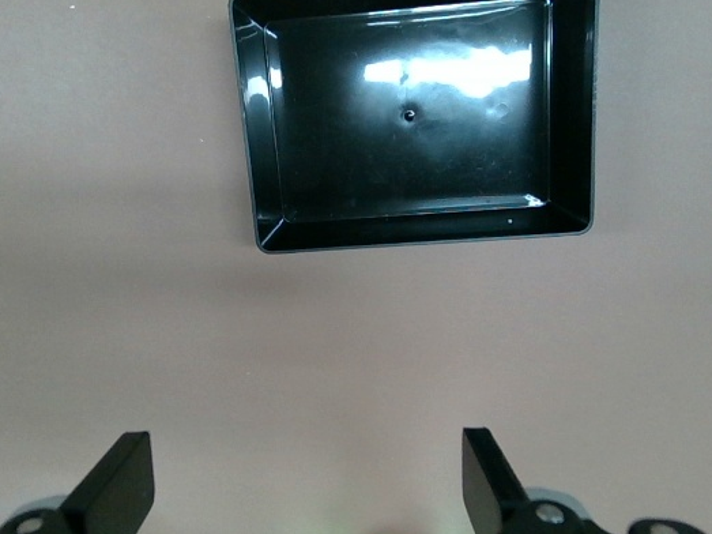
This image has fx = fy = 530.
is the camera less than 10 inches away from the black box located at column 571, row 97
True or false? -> false
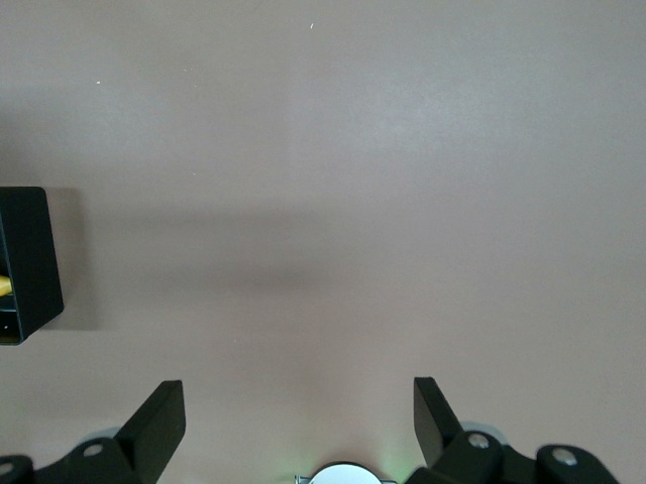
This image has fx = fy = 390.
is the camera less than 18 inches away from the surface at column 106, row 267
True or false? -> false
